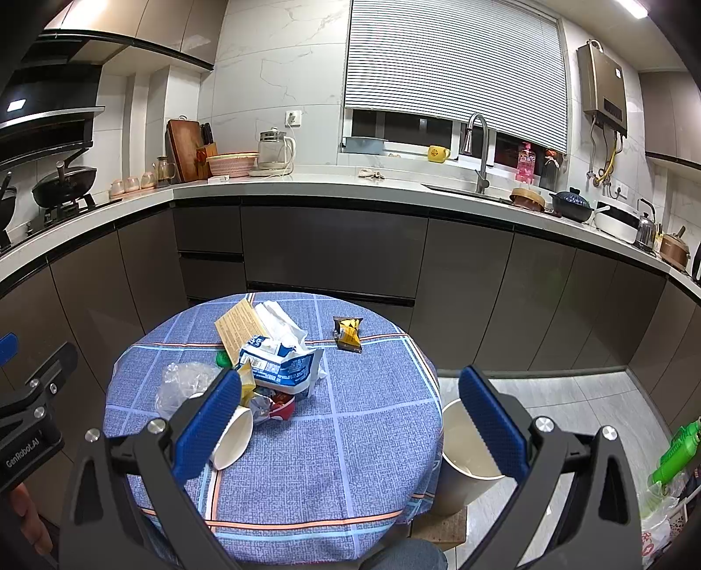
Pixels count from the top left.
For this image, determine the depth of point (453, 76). 42.6 in
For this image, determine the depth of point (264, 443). 11.5 in
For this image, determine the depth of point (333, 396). 14.8 in
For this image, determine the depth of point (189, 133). 45.4 in
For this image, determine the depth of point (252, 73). 43.6 in
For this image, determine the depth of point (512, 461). 2.4 in
